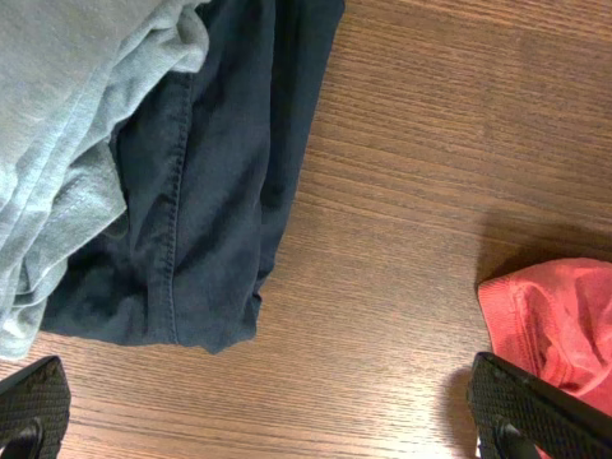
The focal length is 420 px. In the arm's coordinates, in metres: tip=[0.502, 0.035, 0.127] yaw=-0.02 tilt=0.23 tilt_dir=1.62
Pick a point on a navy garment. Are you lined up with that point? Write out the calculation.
Navy garment: pixel (161, 282)
Spot straight below the gripper: (274, 247)
Gap right in the picture ≈ -0.049 m
Gap up in the picture ≈ -0.008 m
Picture right, in the arm's axes = (cos(yaw), sin(yaw)) = (cos(-0.02), sin(-0.02)) = (1.000, -0.020)
Picture up, in the arm's axes = (-sin(yaw), cos(yaw)) = (0.020, 1.000)
Move = gap right × picture right + gap up × picture up = -0.049 × (1.000, -0.020) + (-0.008) × (0.020, 1.000) = (-0.049, -0.007) m
New position = tip + move = (0.502, 0.035) + (-0.049, -0.007) = (0.453, 0.028) m
Distance to move = √((-0.049)² + (-0.007)²) = 0.049 m
Lined up (within 0.02 m)? 0.049 ≥ 0.02, so no
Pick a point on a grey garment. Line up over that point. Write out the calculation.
Grey garment: pixel (8, 80)
Spot straight below the gripper: (274, 247)
Gap right in the picture ≈ -0.076 m
Gap up in the picture ≈ 0.069 m
Picture right, in the arm's axes = (cos(yaw), sin(yaw)) = (cos(-0.02), sin(-0.02)) = (1.000, -0.020)
Picture up, in the arm's axes = (-sin(yaw), cos(yaw)) = (0.020, 1.000)
Move = gap right × picture right + gap up × picture up = -0.076 × (1.000, -0.020) + 0.069 × (0.020, 1.000) = (-0.075, 0.071) m
New position = tip + move = (0.502, 0.035) + (-0.075, 0.071) = (0.427, 0.106) m
Distance to move = √((-0.075)² + 0.071²) = 0.103 m
Already lined up (within 0.02 m)? 0.103 ≥ 0.02, so no
